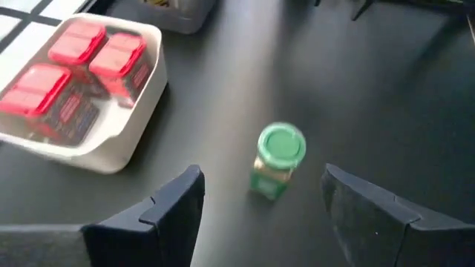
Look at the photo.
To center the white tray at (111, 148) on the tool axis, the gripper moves 154 mm left and 48 mm down.
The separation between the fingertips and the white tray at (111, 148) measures 220 mm.
